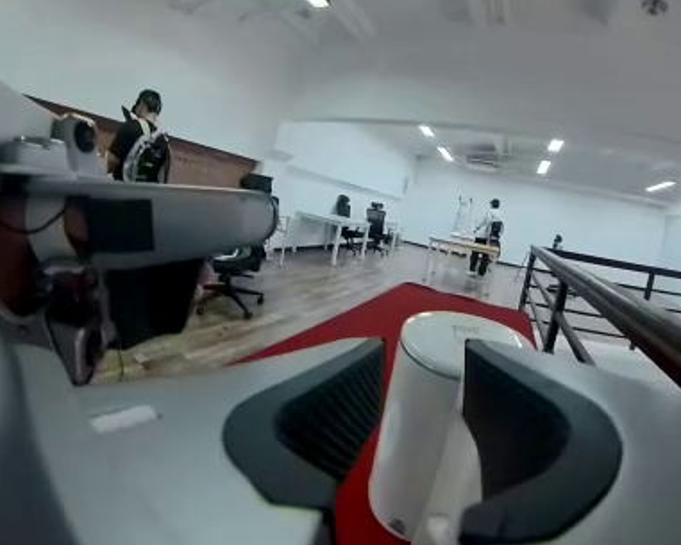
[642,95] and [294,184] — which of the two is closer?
[642,95]

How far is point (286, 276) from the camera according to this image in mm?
3427

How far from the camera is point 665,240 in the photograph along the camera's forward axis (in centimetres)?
279.6

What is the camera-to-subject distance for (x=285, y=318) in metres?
2.396

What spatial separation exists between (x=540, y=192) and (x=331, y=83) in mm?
4644

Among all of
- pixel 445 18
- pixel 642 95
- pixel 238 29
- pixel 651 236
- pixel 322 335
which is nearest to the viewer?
pixel 322 335

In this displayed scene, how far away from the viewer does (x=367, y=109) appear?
2.698 metres

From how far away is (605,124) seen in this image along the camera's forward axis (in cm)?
133.0

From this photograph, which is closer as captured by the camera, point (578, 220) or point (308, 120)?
point (308, 120)

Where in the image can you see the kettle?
(431,435)

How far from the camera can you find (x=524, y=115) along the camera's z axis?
1.748 metres

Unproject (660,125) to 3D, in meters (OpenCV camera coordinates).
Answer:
(2.722, -1.164, 1.002)

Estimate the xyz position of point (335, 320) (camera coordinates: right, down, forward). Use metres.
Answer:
(-0.017, 0.137, 0.795)

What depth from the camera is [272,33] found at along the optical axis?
9.012 ft

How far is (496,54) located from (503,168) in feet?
11.165

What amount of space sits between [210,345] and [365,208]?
190.46 inches

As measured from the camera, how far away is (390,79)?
246.9cm

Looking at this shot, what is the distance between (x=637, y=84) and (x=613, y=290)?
267.8 centimetres
